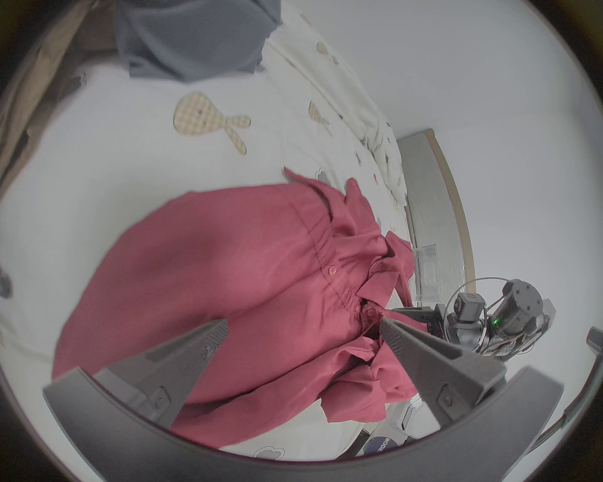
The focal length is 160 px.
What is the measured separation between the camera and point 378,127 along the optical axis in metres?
0.462

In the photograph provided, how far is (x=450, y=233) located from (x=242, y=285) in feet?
4.093

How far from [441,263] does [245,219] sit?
4.010 ft

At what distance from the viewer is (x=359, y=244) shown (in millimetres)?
221

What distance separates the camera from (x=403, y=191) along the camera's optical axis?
0.692 metres

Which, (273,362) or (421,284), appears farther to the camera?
(421,284)

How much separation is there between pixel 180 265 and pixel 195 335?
0.134 feet

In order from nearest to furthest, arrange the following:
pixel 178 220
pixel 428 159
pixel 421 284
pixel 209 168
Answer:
pixel 178 220 < pixel 209 168 < pixel 421 284 < pixel 428 159

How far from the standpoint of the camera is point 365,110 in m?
0.412

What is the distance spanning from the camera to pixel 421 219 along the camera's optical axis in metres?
0.966

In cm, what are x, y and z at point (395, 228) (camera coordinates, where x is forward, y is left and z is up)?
(61.4, -38.8, 5.0)

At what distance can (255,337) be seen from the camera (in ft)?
0.377

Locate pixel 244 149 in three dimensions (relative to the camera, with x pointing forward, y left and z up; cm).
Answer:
(14.6, 5.7, 9.2)

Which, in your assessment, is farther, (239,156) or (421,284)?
(421,284)

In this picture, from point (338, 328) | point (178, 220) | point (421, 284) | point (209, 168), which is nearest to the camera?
point (178, 220)

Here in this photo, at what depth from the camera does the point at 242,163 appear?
14.2cm

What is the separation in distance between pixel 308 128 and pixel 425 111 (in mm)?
1268

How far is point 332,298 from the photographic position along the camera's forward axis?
188 millimetres

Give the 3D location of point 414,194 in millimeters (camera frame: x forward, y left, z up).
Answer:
(1010, -819, 341)

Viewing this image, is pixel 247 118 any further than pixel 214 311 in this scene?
Yes

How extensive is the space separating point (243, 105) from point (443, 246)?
48.64 inches

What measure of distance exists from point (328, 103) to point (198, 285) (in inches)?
20.50

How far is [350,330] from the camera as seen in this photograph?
0.201 m
